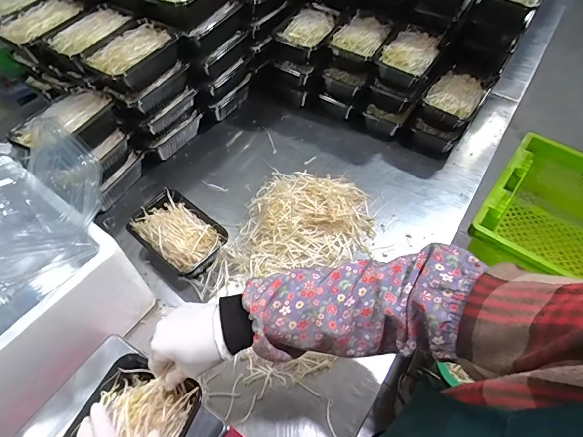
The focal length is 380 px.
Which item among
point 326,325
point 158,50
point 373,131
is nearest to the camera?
point 326,325

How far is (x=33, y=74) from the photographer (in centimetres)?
94.8

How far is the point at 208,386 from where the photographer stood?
0.608 m

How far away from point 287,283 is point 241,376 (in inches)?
11.56

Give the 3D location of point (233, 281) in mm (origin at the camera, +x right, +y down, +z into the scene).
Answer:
(-111, 120, 724)

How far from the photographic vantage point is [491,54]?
2.769 ft

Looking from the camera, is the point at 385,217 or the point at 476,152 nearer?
the point at 385,217

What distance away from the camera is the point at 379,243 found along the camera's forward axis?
2.545 ft

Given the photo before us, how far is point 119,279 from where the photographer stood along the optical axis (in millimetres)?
570

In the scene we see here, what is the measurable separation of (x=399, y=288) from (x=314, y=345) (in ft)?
0.348

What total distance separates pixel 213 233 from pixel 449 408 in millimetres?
510

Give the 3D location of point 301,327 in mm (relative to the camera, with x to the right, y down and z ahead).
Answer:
(10, 112, 388)

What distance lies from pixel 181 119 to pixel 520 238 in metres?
0.973

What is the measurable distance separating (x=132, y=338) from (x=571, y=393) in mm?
618

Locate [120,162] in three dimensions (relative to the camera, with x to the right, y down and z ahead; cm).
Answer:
(-35.9, -11.8, 79.1)

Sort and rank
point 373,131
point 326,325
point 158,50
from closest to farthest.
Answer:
point 326,325, point 158,50, point 373,131

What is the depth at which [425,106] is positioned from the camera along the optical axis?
33.81 inches

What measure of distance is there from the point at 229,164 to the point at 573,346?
0.774 m

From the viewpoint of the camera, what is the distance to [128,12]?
794 mm

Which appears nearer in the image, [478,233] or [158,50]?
[158,50]

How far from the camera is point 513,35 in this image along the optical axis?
0.883 m

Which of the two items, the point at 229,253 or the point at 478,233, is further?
the point at 478,233

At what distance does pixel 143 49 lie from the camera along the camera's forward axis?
2.399 ft
